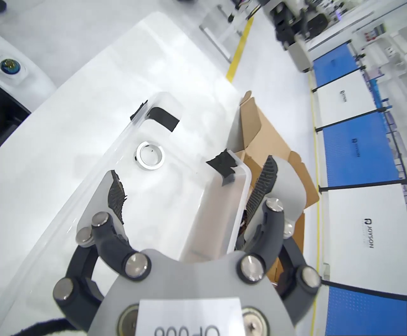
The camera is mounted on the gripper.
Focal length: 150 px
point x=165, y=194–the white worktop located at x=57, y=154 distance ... 6.3in
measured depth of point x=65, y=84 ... 8.3in
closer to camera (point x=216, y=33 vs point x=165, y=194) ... point x=165, y=194
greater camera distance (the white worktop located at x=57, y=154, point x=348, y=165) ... point x=348, y=165
